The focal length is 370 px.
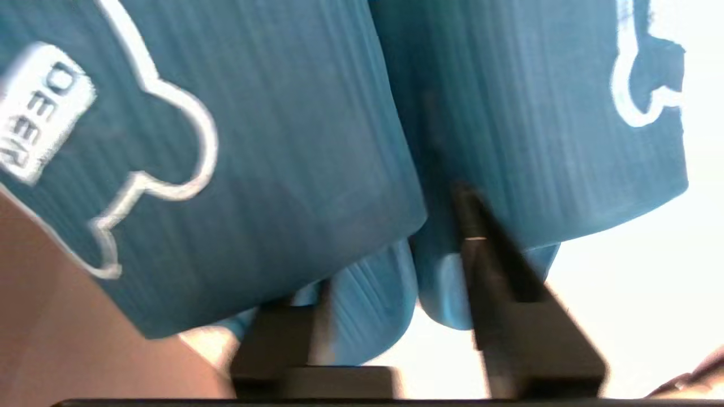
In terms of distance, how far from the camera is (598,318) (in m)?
0.354

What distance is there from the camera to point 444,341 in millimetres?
288

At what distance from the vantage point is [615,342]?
0.392 m

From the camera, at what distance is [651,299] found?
36.3 cm

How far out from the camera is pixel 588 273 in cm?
30.2

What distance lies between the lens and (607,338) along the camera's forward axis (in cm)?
38.2

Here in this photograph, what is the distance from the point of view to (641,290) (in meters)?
0.348

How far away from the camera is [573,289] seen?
12.01 inches
